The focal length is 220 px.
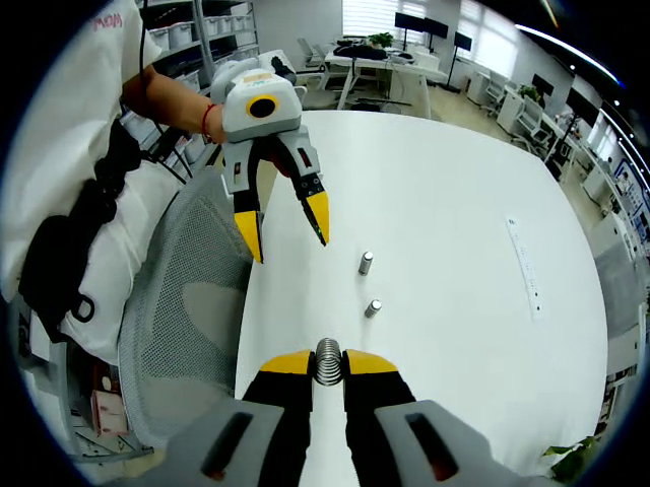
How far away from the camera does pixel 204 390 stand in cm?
22.7

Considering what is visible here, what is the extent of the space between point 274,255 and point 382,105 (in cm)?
275.6

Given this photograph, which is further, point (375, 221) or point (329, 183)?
point (329, 183)

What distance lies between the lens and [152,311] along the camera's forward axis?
0.699ft

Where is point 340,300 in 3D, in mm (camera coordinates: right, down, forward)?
(17, 79, 331)

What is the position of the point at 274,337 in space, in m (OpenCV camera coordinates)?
(-0.085, 0.133, 0.303)

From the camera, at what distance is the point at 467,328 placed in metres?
0.295

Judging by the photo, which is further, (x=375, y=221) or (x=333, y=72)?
(x=333, y=72)

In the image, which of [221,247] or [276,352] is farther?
[221,247]

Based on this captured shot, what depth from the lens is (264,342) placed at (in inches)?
11.76

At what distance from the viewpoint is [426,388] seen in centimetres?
25.4

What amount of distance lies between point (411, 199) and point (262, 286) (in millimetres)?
352

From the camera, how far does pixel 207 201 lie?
0.325m

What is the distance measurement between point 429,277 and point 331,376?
0.303 metres

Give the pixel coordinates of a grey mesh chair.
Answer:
[178,304]

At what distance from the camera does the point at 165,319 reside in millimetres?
229

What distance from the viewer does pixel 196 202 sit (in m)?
0.303

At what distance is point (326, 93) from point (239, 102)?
79.32 inches
